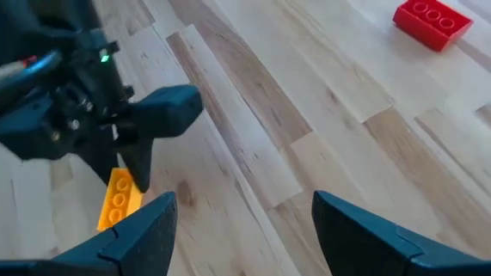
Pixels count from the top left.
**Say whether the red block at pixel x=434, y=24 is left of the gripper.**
no

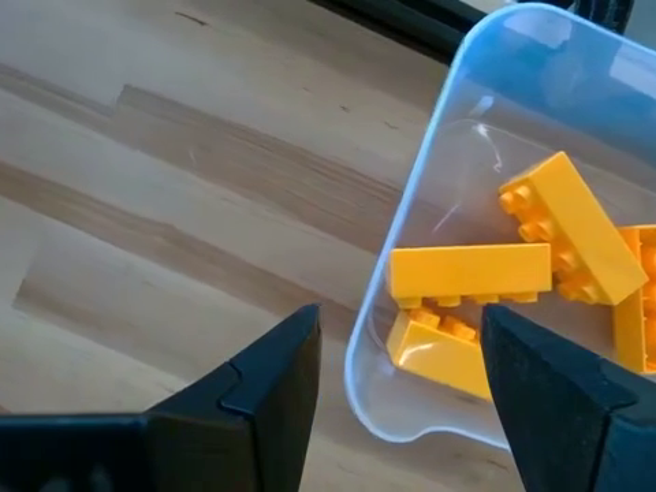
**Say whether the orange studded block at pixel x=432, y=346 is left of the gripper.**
no

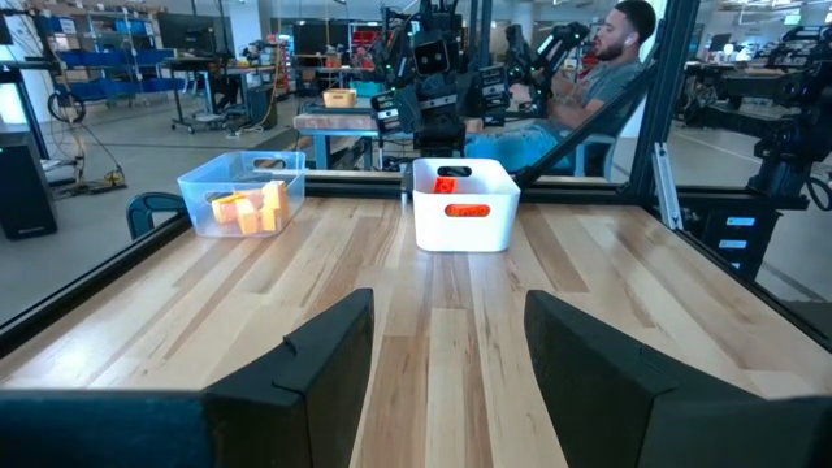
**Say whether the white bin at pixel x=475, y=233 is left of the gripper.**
no

